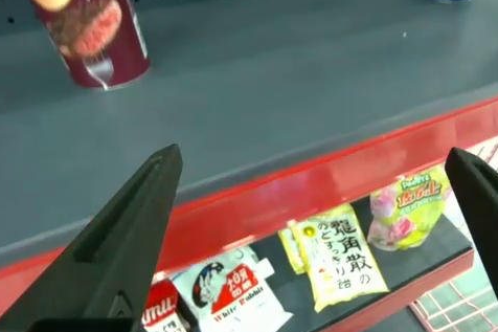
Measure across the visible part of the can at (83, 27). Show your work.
Actual size ≈ 6.4 cm
Endpoints: (51, 39), (133, 10)
Apparent size = √((133 - 51)² + (39 - 10)²) = 87 px
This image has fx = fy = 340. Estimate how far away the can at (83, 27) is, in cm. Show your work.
Distance from the camera = focal length · actual size / apparent size = 340 · 6.4 / 87 = 25.0 cm
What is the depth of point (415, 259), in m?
0.640
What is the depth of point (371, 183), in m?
0.255
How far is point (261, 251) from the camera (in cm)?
64.3
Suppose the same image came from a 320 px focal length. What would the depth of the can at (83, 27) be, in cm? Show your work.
Distance from the camera = focal length · actual size / apparent size = 320 · 6.4 / 87 = 23.5 cm
